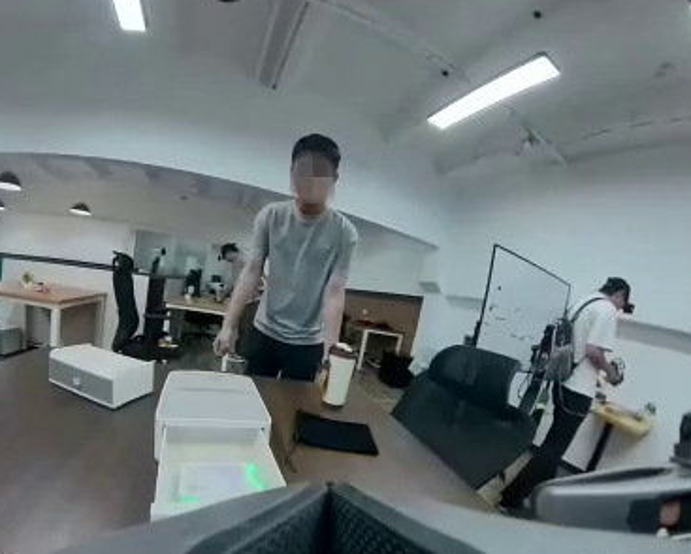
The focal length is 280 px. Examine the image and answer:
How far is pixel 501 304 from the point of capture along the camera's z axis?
1.965 meters

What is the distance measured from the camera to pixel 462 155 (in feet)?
11.536

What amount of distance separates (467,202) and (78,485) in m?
4.316

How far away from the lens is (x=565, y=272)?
95.91 inches

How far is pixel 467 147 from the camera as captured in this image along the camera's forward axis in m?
3.411

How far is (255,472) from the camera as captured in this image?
0.357 meters

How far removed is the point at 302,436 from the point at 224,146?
123.54 inches

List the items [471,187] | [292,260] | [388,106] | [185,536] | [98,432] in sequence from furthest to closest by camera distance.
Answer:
1. [471,187]
2. [388,106]
3. [292,260]
4. [98,432]
5. [185,536]

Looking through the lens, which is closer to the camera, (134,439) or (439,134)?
(134,439)

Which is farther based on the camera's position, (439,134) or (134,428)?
(439,134)

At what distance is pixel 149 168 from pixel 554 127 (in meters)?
4.044

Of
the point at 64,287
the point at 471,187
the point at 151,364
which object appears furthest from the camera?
the point at 471,187

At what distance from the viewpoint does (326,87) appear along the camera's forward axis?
122.17 inches

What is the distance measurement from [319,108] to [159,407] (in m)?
3.646

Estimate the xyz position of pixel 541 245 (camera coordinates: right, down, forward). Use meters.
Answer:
(2.040, -0.393, 2.740)

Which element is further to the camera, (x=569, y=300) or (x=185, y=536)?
(x=569, y=300)

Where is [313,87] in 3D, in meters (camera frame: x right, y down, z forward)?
(-0.333, -2.226, 3.126)

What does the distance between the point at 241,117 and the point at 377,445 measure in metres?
3.406

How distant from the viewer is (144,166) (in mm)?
2621

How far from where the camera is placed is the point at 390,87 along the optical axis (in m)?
2.934

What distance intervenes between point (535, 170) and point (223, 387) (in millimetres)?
3735

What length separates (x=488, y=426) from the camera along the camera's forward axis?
2.178 ft

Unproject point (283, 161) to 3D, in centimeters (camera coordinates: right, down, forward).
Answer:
(-66.6, -130.4, 309.9)
